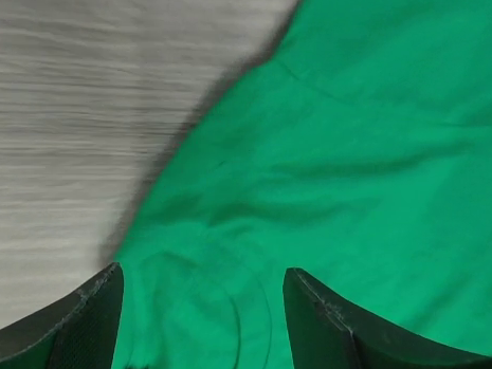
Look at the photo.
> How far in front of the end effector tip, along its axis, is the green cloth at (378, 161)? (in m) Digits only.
0.078
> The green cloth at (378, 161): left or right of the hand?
right
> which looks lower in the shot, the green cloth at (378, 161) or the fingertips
the fingertips
